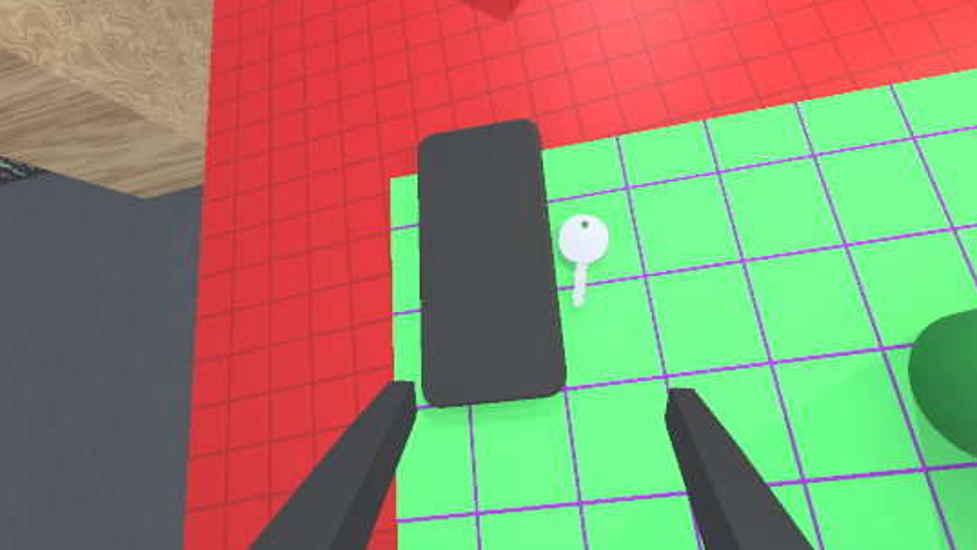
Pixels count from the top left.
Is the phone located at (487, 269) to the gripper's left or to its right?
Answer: Left.
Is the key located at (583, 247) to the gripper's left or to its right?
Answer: Right.
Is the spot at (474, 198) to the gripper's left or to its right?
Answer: Left.
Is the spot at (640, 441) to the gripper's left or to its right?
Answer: Right.
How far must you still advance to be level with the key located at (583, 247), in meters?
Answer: ~0.099 meters.
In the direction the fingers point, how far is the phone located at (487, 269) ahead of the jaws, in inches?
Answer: ~3.7 inches.
